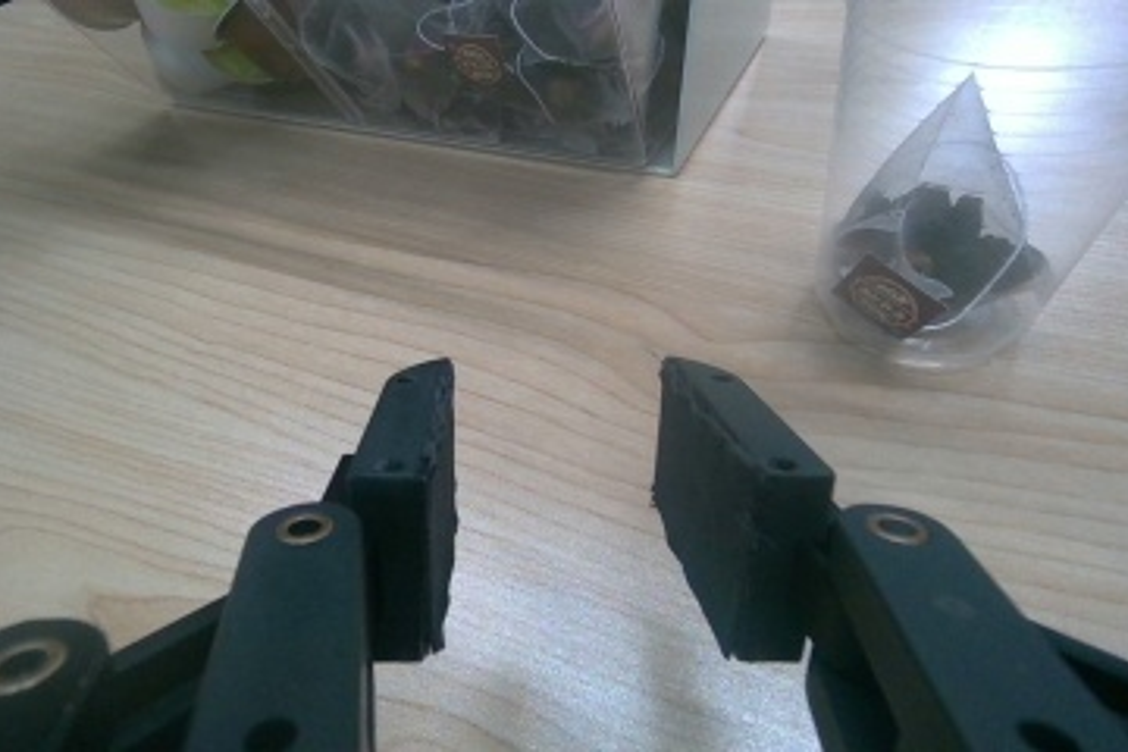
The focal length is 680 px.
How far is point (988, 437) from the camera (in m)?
0.148
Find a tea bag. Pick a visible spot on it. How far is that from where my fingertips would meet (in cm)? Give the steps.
Where the fingertips would meet: at (554, 415), depth ≈ 11.2 cm
Tea bag: at (932, 252), depth ≈ 14.5 cm
Forward = object depth − fingertip depth = 14.5 − 11.2 = 3.3 cm
Right of the fingertips ≈ 8.4 cm
Down from the fingertips ≈ -3.3 cm
Distance = √(forward² + right² + down²) = √(3.3² + 8.4² + (-3.3)²) = 9.6 cm
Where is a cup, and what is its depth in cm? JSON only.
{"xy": [1001, 133], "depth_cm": 12.1}
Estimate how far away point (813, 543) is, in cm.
7.3
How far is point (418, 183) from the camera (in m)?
0.255
